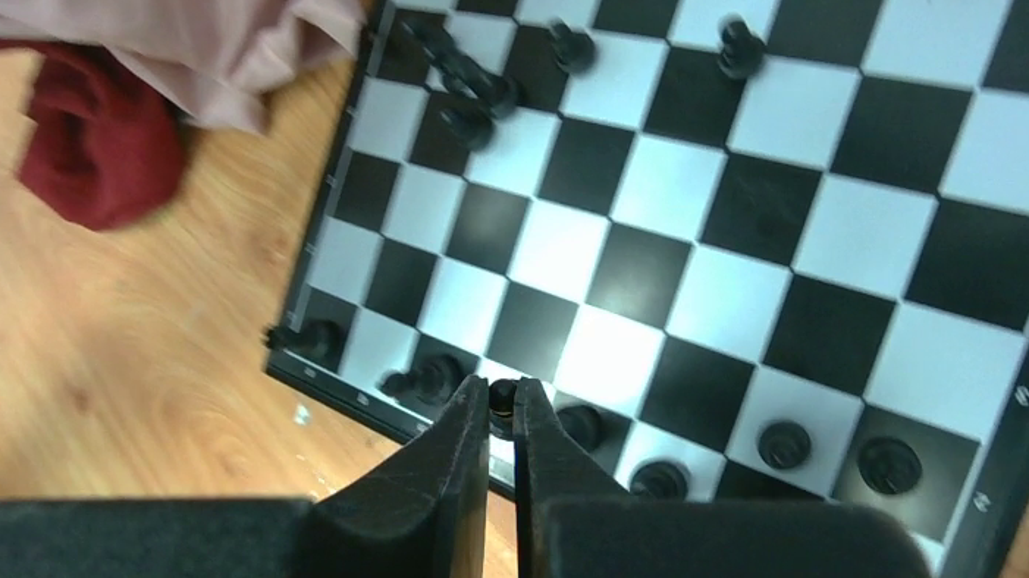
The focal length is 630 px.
- Distance (the black pawn seen at (784, 445), the red cloth seen at (106, 159)) (centimeters): 35.3
- farther item, the red cloth seen at (106, 159) vs the black pawn seen at (784, 445): red cloth
- width of the black pawn seen at (784, 445) (centimeters): 1.5
